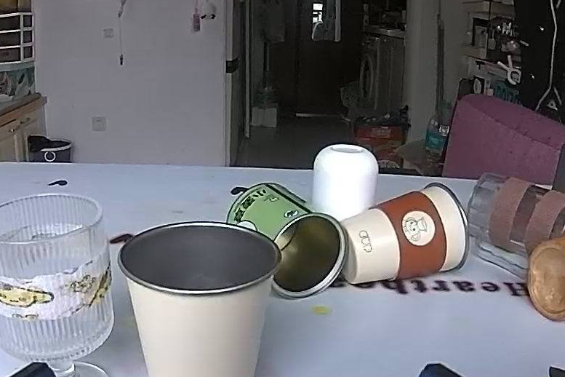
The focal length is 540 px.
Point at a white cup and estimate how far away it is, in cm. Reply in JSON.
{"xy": [211, 346], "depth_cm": 26.3}
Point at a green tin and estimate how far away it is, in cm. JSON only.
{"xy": [312, 240], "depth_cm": 45.2}
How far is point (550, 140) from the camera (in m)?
1.028
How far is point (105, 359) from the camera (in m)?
0.362
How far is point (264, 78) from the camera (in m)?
4.504
